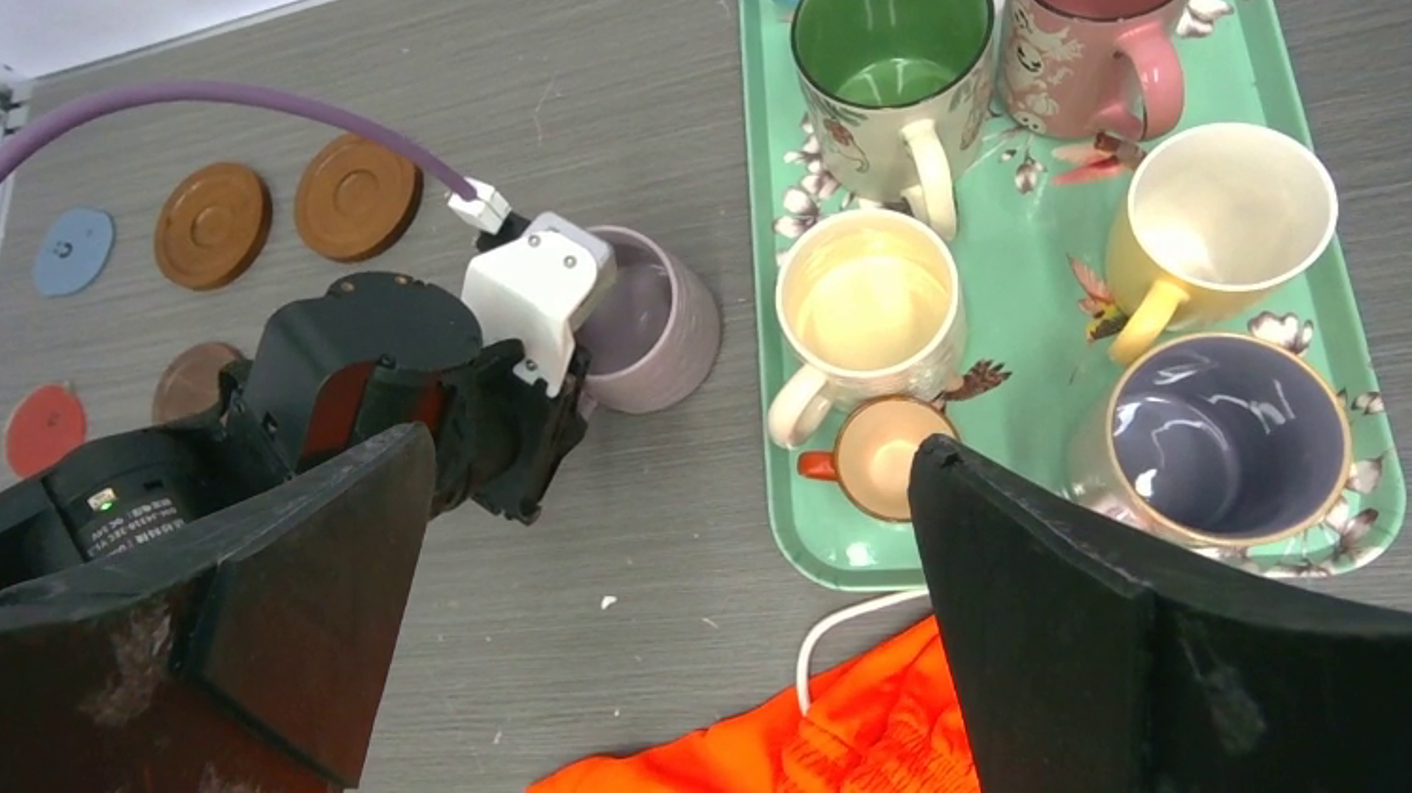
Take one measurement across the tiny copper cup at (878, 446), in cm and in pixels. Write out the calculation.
Real size ~ 5.9 cm
Endpoints: (849, 497), (906, 399)
Size in the image = sqrt((906 - 849)**2 + (497 - 399)**2) = 113 px
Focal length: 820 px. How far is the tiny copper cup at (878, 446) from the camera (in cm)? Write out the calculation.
Distance from the camera = focal length * real size / size in the image = 820 * 5.9 / 113 = 42.8 cm
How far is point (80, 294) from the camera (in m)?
0.697
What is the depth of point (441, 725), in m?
0.507
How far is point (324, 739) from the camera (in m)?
0.105
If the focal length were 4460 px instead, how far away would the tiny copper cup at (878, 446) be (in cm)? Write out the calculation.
Distance from the camera = focal length * real size / size in the image = 4460 * 5.9 / 113 = 232.9 cm
